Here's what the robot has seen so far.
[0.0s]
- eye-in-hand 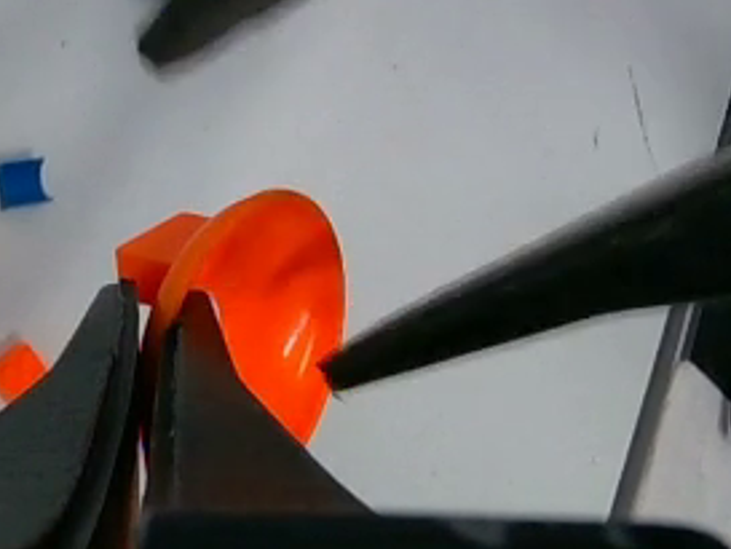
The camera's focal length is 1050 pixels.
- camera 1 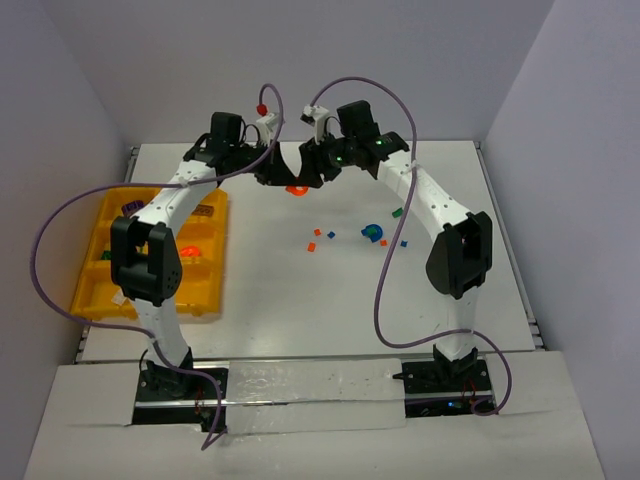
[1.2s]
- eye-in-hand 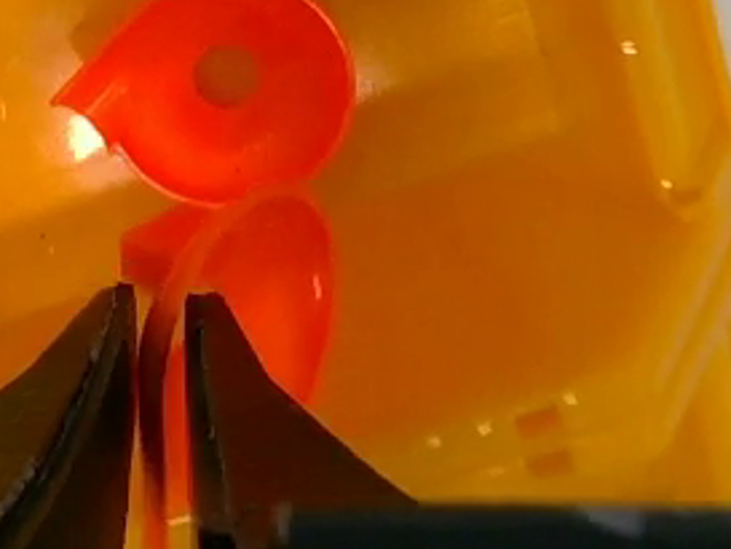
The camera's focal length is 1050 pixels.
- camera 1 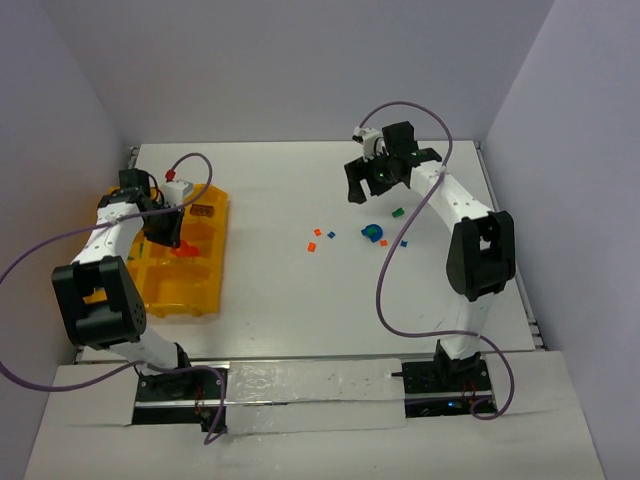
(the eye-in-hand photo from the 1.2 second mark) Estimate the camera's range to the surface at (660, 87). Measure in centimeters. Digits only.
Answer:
18.1
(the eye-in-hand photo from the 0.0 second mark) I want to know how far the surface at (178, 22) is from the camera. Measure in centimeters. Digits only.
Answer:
13.0
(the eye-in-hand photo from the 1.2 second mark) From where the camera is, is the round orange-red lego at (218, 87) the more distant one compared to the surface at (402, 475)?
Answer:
Yes.
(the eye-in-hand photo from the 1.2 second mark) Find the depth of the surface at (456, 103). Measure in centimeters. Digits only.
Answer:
22.1
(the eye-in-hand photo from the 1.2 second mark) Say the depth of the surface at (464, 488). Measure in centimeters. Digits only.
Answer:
17.2
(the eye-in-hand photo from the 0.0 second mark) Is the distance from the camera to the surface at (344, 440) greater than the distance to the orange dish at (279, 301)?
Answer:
Yes.
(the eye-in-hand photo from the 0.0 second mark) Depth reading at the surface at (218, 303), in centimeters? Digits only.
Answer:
14.9
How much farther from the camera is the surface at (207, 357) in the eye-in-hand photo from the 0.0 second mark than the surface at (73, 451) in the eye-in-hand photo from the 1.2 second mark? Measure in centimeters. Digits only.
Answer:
2.2
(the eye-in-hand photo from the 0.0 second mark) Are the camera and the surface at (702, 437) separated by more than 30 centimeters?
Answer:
Yes.
